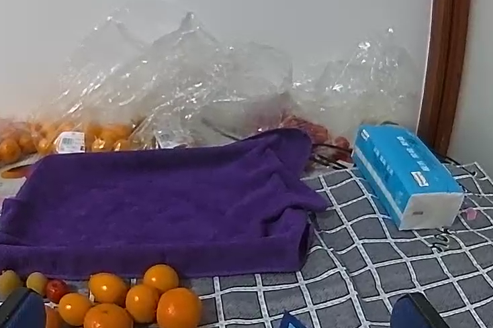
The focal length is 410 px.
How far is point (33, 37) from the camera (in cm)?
63.0
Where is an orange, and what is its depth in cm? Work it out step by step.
Pixel: (177, 307)
Endpoints: (158, 304), (200, 317)
Size in pixels = √((200 − 158)² + (317 − 304)²) = 44 px
Actual size ≈ 3.8 cm
Distance = focal length × actual size / size in pixels = 410 × 3.8 / 44 = 35.4 cm
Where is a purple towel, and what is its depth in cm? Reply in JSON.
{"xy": [218, 210], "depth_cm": 49.6}
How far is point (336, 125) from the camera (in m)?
0.635
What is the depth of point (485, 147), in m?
0.593
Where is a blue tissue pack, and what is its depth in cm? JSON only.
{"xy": [416, 192], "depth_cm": 41.9}
